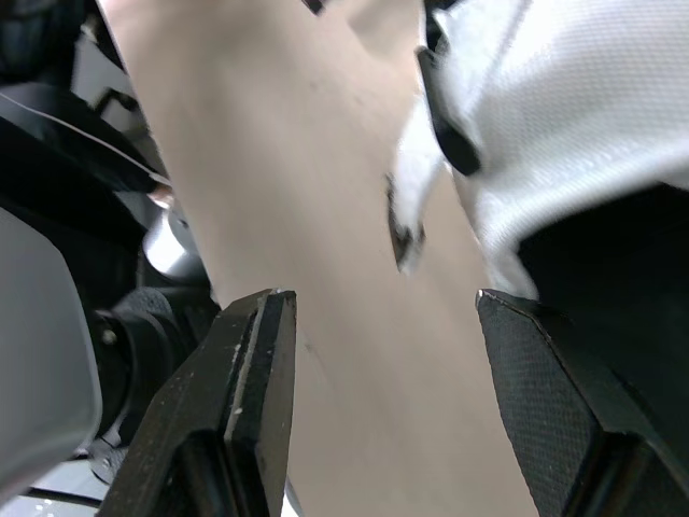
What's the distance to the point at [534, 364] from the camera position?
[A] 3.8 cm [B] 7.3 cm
[B]
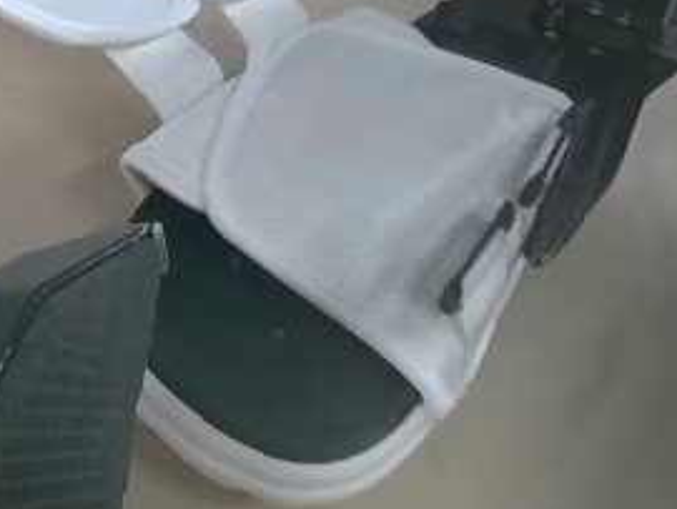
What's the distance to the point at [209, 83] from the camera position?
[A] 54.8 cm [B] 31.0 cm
[B]
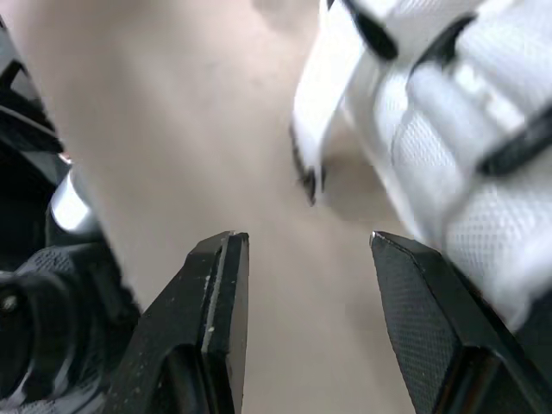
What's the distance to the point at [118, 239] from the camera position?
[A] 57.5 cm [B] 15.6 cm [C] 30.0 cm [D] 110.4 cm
[B]
